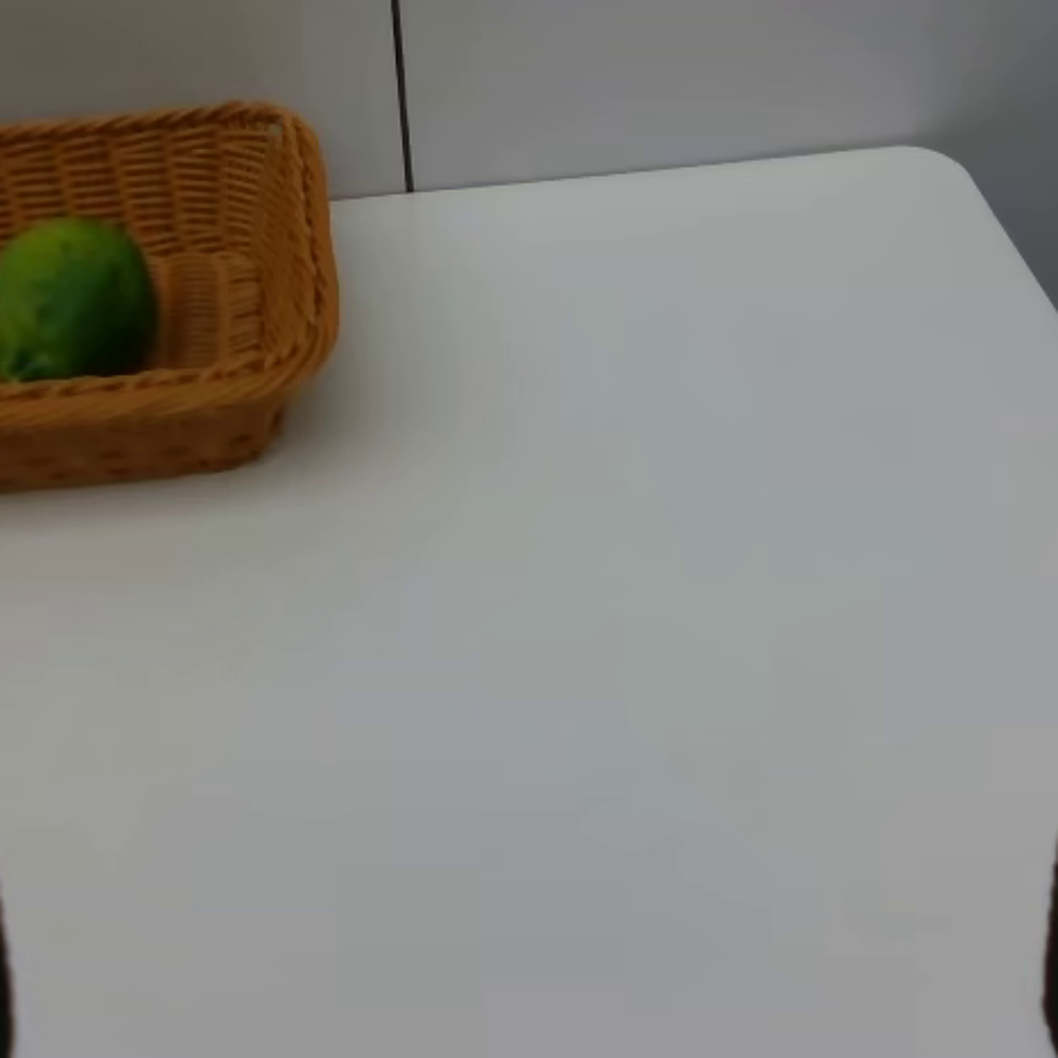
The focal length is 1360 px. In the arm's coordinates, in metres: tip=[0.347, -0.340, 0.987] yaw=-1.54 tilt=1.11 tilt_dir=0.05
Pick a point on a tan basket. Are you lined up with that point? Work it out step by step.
Tan basket: pixel (30, 430)
Going straight down, the gripper lands: below the picture
Offset right in the picture ≈ -0.164 m
Offset up in the picture ≈ 0.281 m
Picture right, in the arm's axes = (cos(yaw), sin(yaw)) = (cos(-1.54), sin(-1.54)) = (0.031, -1.000)
Picture up, in the arm's axes = (-sin(yaw), cos(yaw)) = (1.000, 0.031)
Move = offset right * picture right + offset up * picture up = -0.164 * (0.031, -1.000) + 0.281 * (1.000, 0.031) = (0.276, 0.173) m
Goal = tip + move = (0.347, -0.340) + (0.276, 0.173) = (0.623, -0.167) m
Length of the move = sqrt(0.276^2 + 0.173^2) = 0.326 m
Lined up (within 0.02 m)? 0.326 >= 0.02, so no
